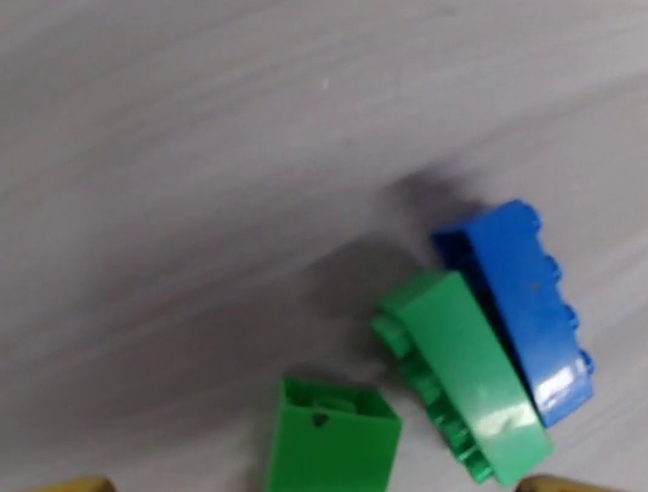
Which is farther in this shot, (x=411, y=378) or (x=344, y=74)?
(x=344, y=74)

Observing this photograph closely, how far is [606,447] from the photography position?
0.16 m

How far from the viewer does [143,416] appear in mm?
145

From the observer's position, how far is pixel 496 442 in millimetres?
125

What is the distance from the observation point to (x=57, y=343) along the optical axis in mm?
143

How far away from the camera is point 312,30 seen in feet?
0.50

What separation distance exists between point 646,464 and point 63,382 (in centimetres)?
22.6

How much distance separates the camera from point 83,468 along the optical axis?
0.468 ft

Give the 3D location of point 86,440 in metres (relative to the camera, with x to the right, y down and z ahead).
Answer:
(-0.077, 0.063, 0.143)

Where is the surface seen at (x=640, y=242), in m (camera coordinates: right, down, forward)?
(0.120, -0.002, 0.163)

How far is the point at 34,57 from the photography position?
0.14 metres

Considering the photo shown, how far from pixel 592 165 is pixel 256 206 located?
118 millimetres

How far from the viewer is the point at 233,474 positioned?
0.485 feet

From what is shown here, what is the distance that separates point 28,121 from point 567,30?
0.640 ft

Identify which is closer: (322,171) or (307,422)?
(307,422)

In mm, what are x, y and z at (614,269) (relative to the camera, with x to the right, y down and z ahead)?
(106, 7, 162)

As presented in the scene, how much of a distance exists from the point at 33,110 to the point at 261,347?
4.28 inches

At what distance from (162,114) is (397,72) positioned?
7.5 centimetres

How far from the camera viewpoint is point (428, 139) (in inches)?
6.13

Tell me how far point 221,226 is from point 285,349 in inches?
1.63

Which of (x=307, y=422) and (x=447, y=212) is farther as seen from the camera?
(x=447, y=212)
